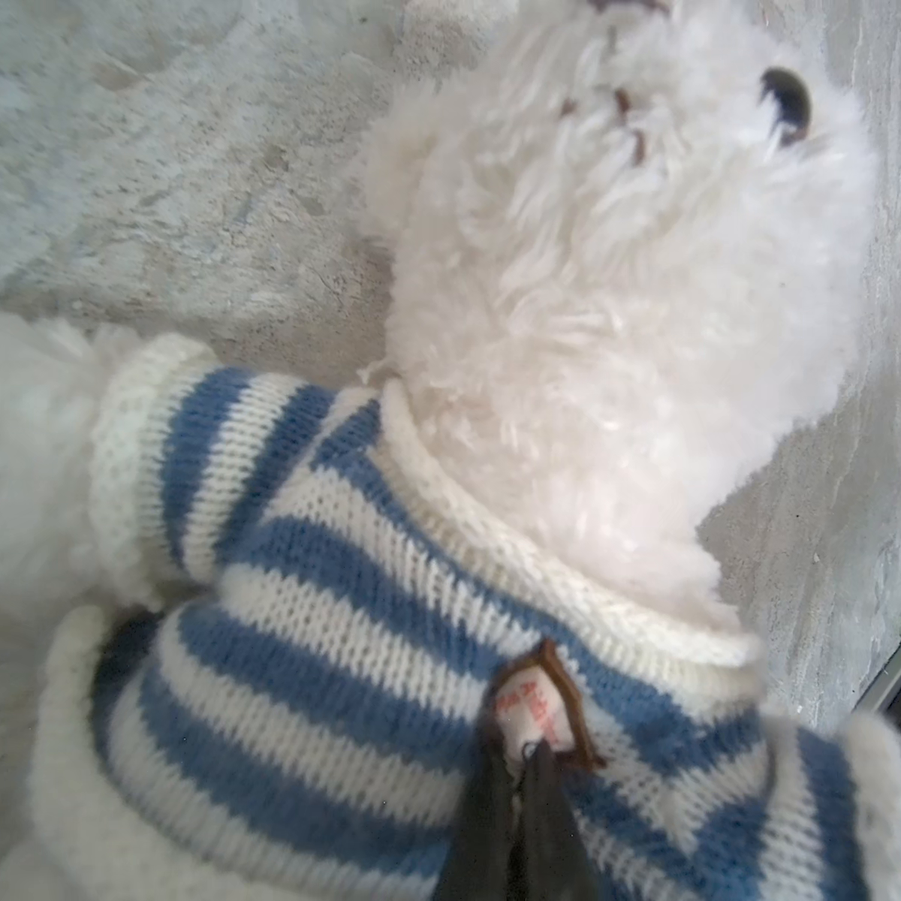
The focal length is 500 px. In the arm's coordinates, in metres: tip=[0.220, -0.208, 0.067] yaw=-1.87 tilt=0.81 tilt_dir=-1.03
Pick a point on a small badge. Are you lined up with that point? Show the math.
Small badge: pixel (532, 707)
Going straight down, the gripper lands at: (508, 771)
Error right in the picture ≈ -0.006 m, after correcting for the viewing angle (in raw pixels, the point is right of the landing spot)
Error up in the picture ≈ 0.015 m
Picture right, in the arm's axes = (cos(yaw), sin(yaw)) = (cos(-1.87), sin(-1.87)) = (-0.295, -0.956)
Picture up, in the arm's axes = (-sin(yaw), cos(yaw)) = (0.956, -0.295)
Move = error right · picture right + error up · picture up = -0.006 · (-0.295, -0.956) + 0.015 · (0.956, -0.295) = (0.016, 0.001) m
New position = tip + move = (0.220, -0.208) + (0.016, 0.001) = (0.236, -0.207) m
Length of the move = √(0.016² + 0.001²) = 0.016 m
Lined up (within 0.02 m)? 0.016 < 0.02, so yes
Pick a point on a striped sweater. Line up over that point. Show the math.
Striped sweater: pixel (363, 625)
Going straight down, the gripper lands at: (508, 771)
Error right in the picture ≈ -0.030 m
Error up in the picture ≈ 0.029 m
Picture right, in the arm's axes = (cos(yaw), sin(yaw)) = (cos(-1.87), sin(-1.87)) = (-0.295, -0.956)
Picture up, in the arm's axes = (-sin(yaw), cos(yaw)) = (0.956, -0.295)
Move = error right · picture right + error up · picture up = -0.030 · (-0.295, -0.956) + 0.029 · (0.956, -0.295) = (0.037, 0.020) m
New position = tip + move = (0.220, -0.208) + (0.037, 0.020) = (0.257, -0.188) m
Length of the move = √(0.037² + 0.020²) = 0.042 m
Lined up already (within 0.02 m)? 0.042 ≥ 0.02, so no
